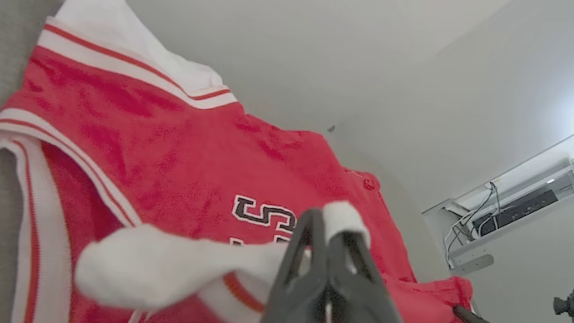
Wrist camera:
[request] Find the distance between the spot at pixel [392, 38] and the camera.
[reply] 65.6 centimetres
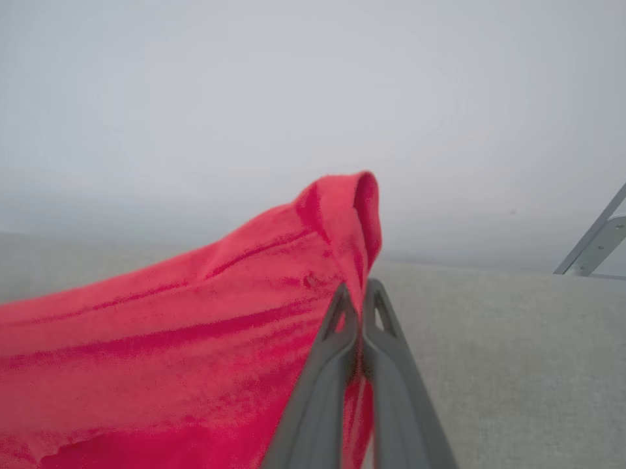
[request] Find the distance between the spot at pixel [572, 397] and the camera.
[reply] 18.7 centimetres
